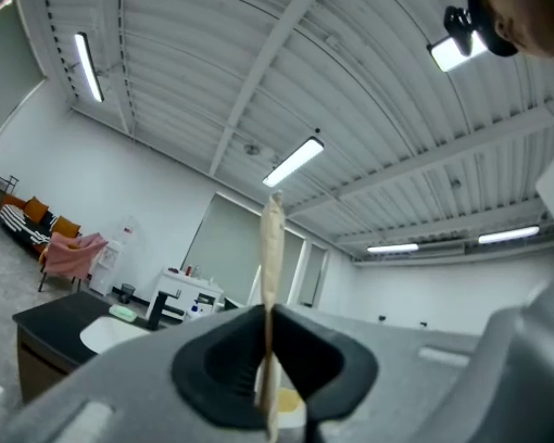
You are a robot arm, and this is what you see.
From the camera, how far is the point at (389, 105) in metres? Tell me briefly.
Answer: The z-distance from the camera to the point at (389, 105) is 1.21 m.
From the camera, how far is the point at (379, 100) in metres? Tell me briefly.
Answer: The z-distance from the camera to the point at (379, 100) is 1.20 m.
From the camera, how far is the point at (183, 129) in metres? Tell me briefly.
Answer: The z-distance from the camera to the point at (183, 129) is 2.21 m.
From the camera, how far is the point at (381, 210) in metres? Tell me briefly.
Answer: The z-distance from the camera to the point at (381, 210) is 2.75 m.
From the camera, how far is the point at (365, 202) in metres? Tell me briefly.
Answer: The z-distance from the camera to the point at (365, 202) is 2.72 m.
